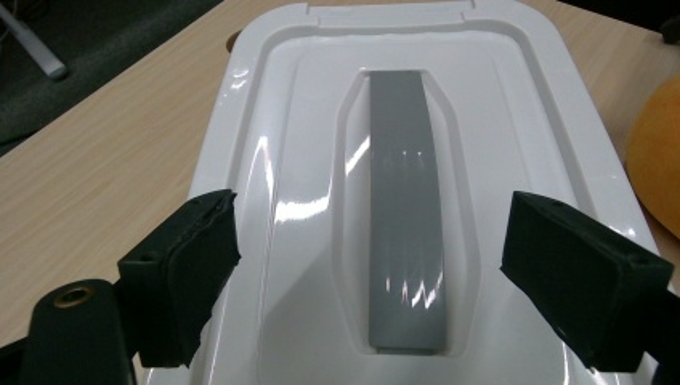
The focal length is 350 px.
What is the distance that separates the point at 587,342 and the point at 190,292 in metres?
0.081

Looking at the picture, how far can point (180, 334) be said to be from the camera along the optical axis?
0.220 ft

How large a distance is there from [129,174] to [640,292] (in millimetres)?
353

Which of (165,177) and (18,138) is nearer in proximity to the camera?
(165,177)

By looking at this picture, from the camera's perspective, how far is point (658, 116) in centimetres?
23.0

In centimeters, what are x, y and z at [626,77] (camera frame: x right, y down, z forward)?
(27.6, -11.1, 33.3)

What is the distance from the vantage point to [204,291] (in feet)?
0.251

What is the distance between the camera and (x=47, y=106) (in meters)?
1.266

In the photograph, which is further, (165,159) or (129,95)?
(129,95)

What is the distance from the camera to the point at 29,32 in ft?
4.668

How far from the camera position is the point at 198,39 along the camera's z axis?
40.2 cm

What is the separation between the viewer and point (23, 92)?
1.306 m

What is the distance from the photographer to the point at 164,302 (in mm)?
64

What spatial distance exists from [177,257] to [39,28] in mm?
2053

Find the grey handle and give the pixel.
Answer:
(401, 199)

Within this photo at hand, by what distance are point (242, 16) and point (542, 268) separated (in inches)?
17.25

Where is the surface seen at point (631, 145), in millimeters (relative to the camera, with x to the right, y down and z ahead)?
(210, -34, 249)

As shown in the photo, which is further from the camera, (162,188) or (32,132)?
(32,132)
